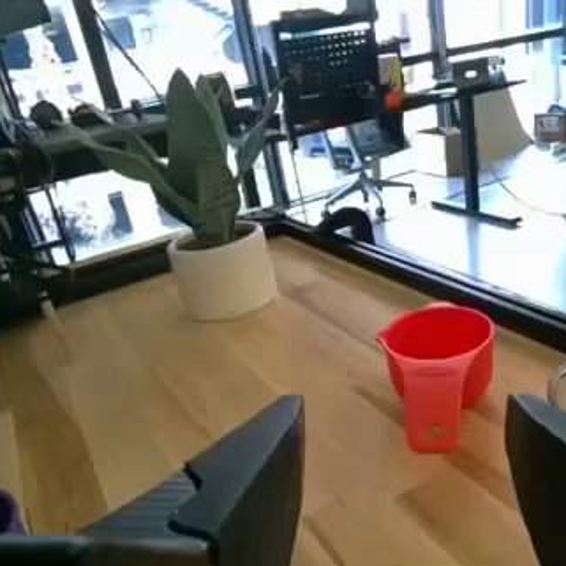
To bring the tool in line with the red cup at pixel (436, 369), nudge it right.
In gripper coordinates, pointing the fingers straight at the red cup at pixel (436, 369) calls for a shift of 0.036 meters to the right and 0.096 meters down.
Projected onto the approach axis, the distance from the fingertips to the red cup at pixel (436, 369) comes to 0.218 meters.
